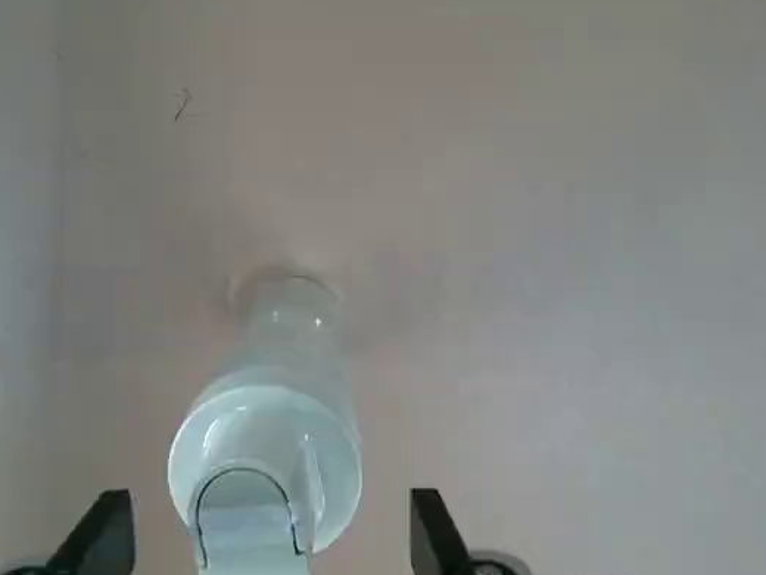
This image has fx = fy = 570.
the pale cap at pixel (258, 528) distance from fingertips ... 0.6 in.
